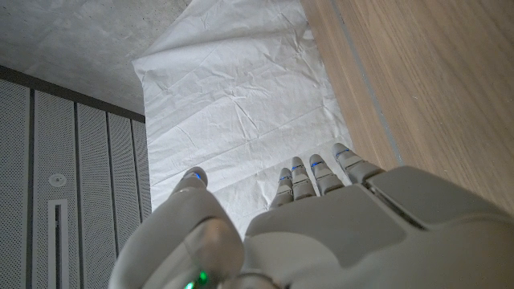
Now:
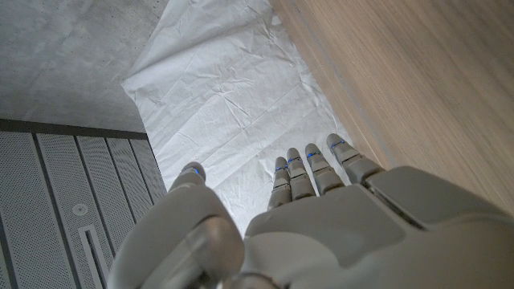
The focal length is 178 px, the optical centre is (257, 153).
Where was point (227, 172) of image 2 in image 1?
[219, 185]
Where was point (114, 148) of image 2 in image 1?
[113, 125]
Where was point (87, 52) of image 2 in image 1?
[106, 21]
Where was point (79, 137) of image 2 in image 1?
[79, 105]
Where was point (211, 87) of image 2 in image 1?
[223, 88]
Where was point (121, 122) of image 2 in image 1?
[127, 101]
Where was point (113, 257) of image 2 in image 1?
[79, 239]
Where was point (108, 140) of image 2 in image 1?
[110, 115]
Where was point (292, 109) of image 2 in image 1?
[307, 134]
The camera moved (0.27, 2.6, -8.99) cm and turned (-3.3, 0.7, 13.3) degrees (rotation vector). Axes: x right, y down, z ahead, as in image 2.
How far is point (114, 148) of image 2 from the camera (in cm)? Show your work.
Same point in image 1: (113, 125)
Lens distortion: small
Without the rotation = (113, 125) rotated by (3.3, -0.7, -13.3) degrees = (105, 149)
Parallax in x = 105 - 114 = -9 px, too small to triangulate
Estimated depth ~ 153.4 cm
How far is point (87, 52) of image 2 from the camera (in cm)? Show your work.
Same point in image 1: (106, 21)
Lens distortion: small, but non-square pixels can throw off triangulation
Estimated depth ~ 96.9 cm
